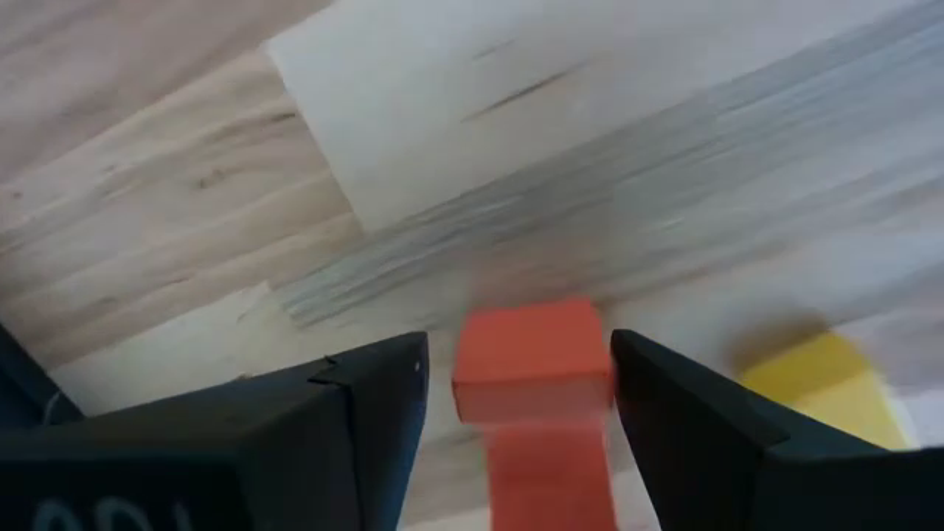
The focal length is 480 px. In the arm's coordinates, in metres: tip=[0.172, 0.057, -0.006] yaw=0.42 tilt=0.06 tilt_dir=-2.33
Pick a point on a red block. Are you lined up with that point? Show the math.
Red block: pixel (533, 387)
Where the gripper would land: (521, 354)
Offset right in the image ≈ 0.002 m
Offset up in the image ≈ 0.006 m, after correcting for the viewing angle (in raw pixels, the point is below the landing spot)
Image right, in the arm's axes = (cos(yaw), sin(yaw)) = (cos(0.42), sin(0.42)) = (0.913, 0.408)
Image up, in the arm's axes = (-sin(yaw), cos(yaw)) = (-0.408, 0.913)
Move = offset right × image right + offset up × image up = 0.002 × (0.913, 0.408) + 0.006 × (-0.408, 0.913) = (-0.001, 0.006) m
Goal = tip + move = (0.172, 0.057) + (-0.001, 0.006) = (0.171, 0.063) m
Distance to move = √((-0.001)² + 0.006²) = 0.006 m
Lined up (within 0.02 m)? 0.006 < 0.02, so yes
